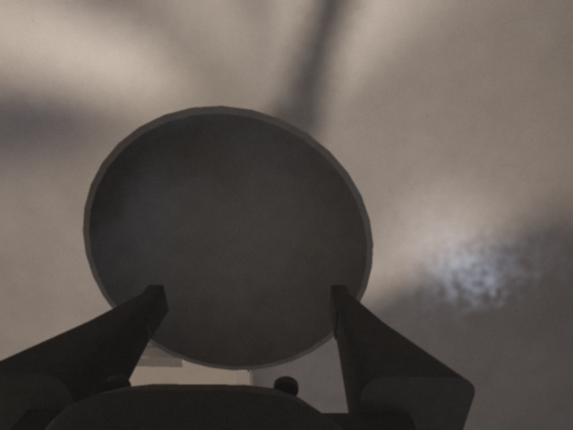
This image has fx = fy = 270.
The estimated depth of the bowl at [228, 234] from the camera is 0.170 m.
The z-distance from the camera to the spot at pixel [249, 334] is 0.172 m.
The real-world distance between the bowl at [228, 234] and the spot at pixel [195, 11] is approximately 0.120 m.
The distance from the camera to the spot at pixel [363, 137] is 0.154 m.
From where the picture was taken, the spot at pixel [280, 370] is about 0.210 m away.
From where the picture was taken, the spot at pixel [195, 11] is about 0.136 m away.
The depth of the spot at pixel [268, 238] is 0.171 m.
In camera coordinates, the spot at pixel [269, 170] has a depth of 0.154 m.
